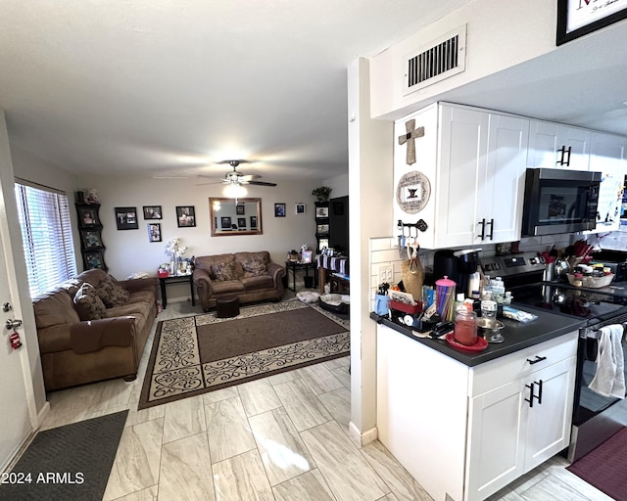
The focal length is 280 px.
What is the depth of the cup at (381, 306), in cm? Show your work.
Opposite edges: (382, 294), (381, 316)
Physical span ≈ 13.6 cm
Span in the image = √((382 − 381)² + (316 − 294)²) = 22 px
Distance = focal length × physical span ÷ span in the image = 280 × 13.6 ÷ 22 = 173.1 cm
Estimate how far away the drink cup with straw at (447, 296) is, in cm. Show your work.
Opposite edges: (445, 276), (446, 321)
Physical span ≈ 25.3 cm
Span in the image = √((446 − 445)² + (321 − 276)²) = 45 px
Distance = focal length × physical span ÷ span in the image = 280 × 25.3 ÷ 45 = 157.4 cm
